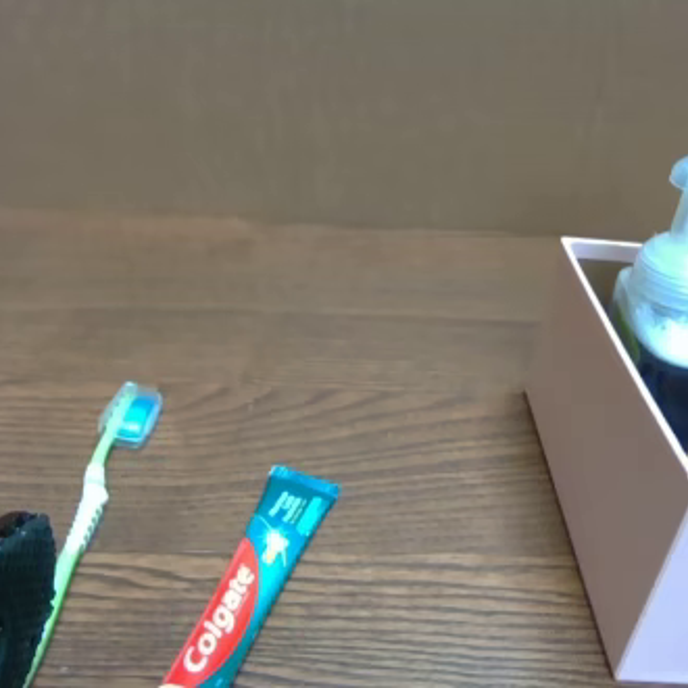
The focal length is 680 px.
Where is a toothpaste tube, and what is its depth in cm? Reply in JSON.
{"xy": [299, 497], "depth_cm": 31.5}
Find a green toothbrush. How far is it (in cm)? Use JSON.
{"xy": [128, 420], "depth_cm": 35.2}
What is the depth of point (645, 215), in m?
0.63
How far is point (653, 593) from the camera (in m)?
0.23
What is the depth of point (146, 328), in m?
0.45
